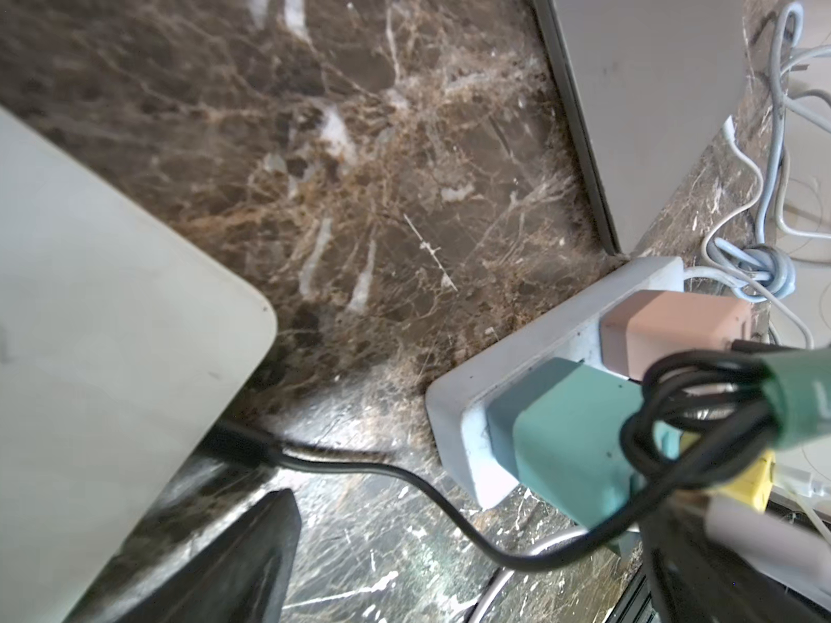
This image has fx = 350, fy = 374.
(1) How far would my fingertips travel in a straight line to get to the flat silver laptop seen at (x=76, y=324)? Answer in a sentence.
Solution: It measures 93 mm.
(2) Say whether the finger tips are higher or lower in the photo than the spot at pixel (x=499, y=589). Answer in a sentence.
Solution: The finger tips are higher in the photo.
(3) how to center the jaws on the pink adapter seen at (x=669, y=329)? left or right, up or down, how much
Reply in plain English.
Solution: 82 mm right and 19 mm up to line up with the pink adapter seen at (x=669, y=329).
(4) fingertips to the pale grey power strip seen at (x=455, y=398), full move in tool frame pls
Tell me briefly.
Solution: Looks like 3 mm left, 7 mm up and 34 mm forward.
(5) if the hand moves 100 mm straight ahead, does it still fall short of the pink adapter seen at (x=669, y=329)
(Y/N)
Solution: N
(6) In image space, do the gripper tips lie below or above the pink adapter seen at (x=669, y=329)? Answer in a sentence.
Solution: In the picture, the gripper tips are below the pink adapter seen at (x=669, y=329).
